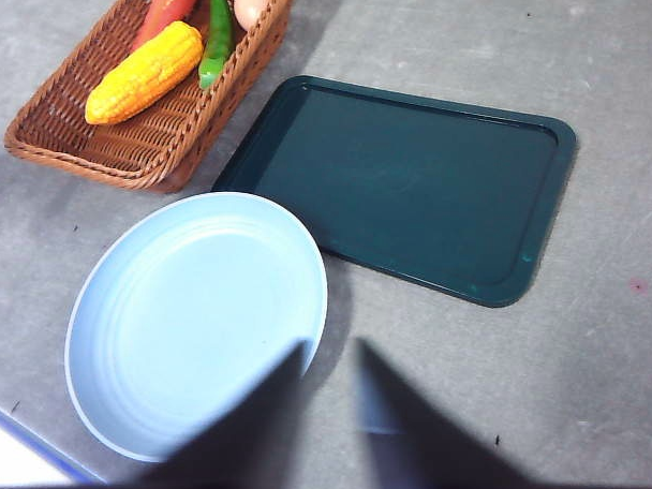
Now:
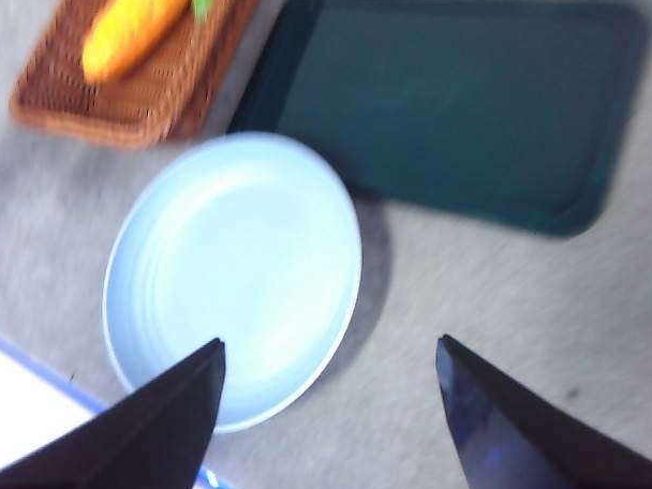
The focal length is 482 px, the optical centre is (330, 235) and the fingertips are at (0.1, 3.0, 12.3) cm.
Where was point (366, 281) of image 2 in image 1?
[327, 331]
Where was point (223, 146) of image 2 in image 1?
[208, 199]
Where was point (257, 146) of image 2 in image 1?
[241, 202]
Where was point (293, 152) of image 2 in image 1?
[273, 211]
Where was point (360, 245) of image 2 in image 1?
[326, 296]
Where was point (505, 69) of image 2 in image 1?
[459, 164]
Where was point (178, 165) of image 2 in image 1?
[162, 213]
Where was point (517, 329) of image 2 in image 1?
[453, 382]
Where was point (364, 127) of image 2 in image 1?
[335, 198]
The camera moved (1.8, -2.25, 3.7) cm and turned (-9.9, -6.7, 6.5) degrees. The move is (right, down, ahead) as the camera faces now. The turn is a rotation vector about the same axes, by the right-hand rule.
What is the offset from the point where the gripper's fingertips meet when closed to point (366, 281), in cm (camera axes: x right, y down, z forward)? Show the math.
In image 1: (327, 331)
Lens distortion: small
Corrected for the turn = (327, 331) rotated by (9.9, 6.7, -6.5) degrees = (389, 243)
Shift in y = 243 - 281 = -38 px
Pixels from centre = 243 - 235 = 8 px
Depth = (focal length × move down - pixels from centre × move ahead) / shift = (482 × (-2.25) - 8 × 3.7) / (-38) = (-1084.5 - 29.6) / (-38) = -1114.1 / (-38) = 29.3 cm
Right of the camera = (x - centre x) × depth / focal length = (366 - 330) × 29.3 / 482 = 2.2 cm
Down from the camera = (y - centre y) × depth / focal length = (281 - 235) × 29.3 / 482 = 2.8 cm
Offset = (right, down, depth) - fingertips = (2.2, 2.8, 29.3) - (0.1, 3.0, 12.3) = (2.1, -0.2, 17.0) cm
Is that point where the fingertips would close? no
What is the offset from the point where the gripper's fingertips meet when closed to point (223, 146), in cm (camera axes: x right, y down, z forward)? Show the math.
In image 1: (208, 199)
Lens distortion: small
Corrected for the turn = (208, 199) rotated by (9.9, 6.7, -6.5) degrees = (256, 126)
Shift in x = 256 - 223 = 33 px
Pixels from centre = 256 - 330 = -74 px
Depth = (focal length × move right - pixels from centre × move ahead) / shift = (482 × 1.8 - (-74) × 3.7) / 33 = (867.6 - (-273.8)) / 33 = 1141.4 / 33 = 34.6 cm
Right of the camera = (x - centre x) × depth / focal length = (223 - 330) × 34.6 / 482 = -7.7 cm
Down from the camera = (y - centre y) × depth / focal length = (146 - 235) × 34.6 / 482 = -6.4 cm
Offset = (right, down, depth) - fingertips = (-7.7, -6.4, 34.6) - (0.1, 3.0, 12.3) = (-7.8, -9.4, 22.3) cm
Is that point where the fingertips would close? no
